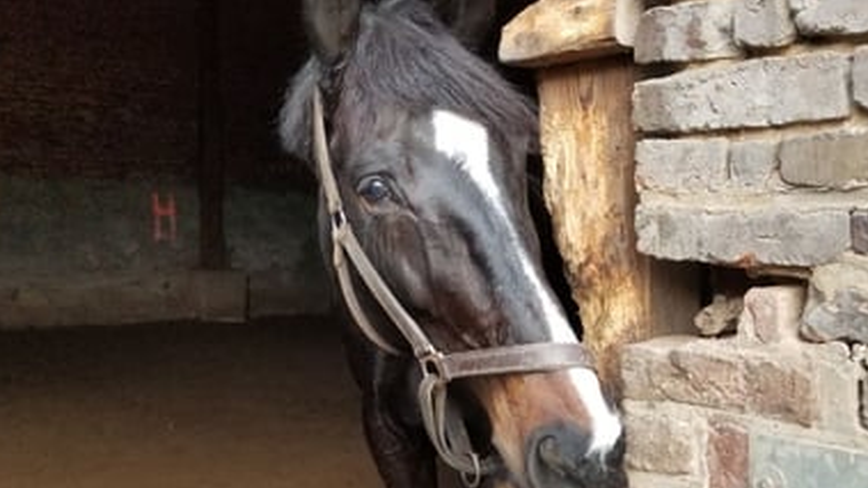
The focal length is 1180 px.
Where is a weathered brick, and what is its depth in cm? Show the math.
Pixel: (747, 379)
Endpoints: (621, 365), (855, 392)
Apparent span = √((855 − 621)² + (392 − 365)²) = 236 px
Actual span ≈ 21.5 cm
Distance = focal length × actual span ÷ apparent span = 1180 × 21.5 ÷ 236 = 107.5 cm
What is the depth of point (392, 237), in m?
1.54
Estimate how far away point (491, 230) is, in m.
1.45
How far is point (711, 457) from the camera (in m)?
1.11
